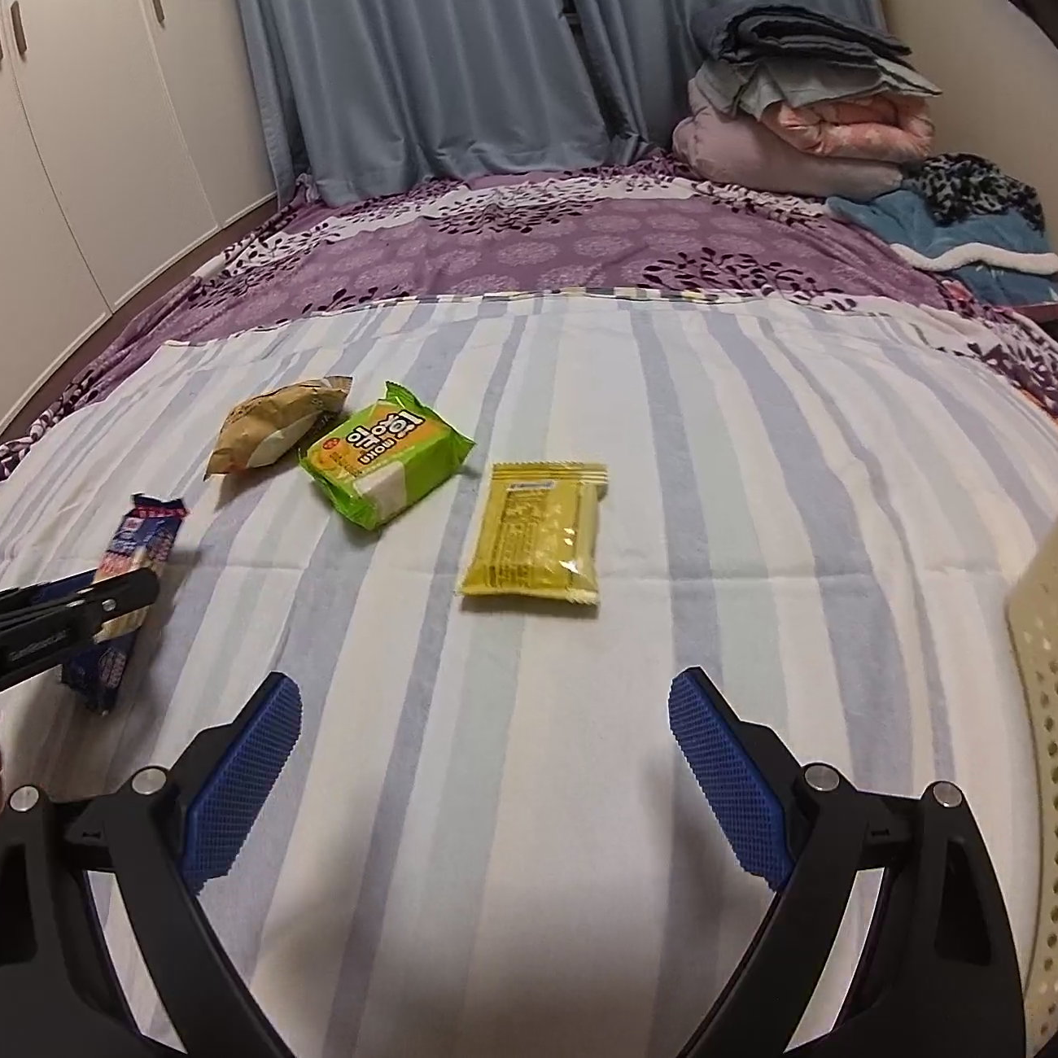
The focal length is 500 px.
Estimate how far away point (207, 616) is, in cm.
22.1
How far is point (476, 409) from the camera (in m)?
0.289
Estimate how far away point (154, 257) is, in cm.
79.5
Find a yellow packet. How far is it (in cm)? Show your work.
Location: (543, 509)
Edge pixels: (481, 526), (596, 534)
Size in pixels = √((596 − 481)² + (534 − 526)²) = 115 px
True size ≈ 4.7 cm
Distance from the camera = focal length × true size ÷ size in pixels = 500 × 4.7 ÷ 115 = 20.4 cm
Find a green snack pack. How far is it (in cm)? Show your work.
Location: (394, 449)
Edge pixels: (332, 502), (436, 415)
Size in pixels = √((436 − 332)² + (502 − 415)²) = 136 px
True size ≈ 6.7 cm
Distance from the camera = focal length × true size ÷ size in pixels = 500 × 6.7 ÷ 136 = 24.6 cm
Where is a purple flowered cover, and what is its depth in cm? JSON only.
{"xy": [638, 225], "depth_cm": 71.2}
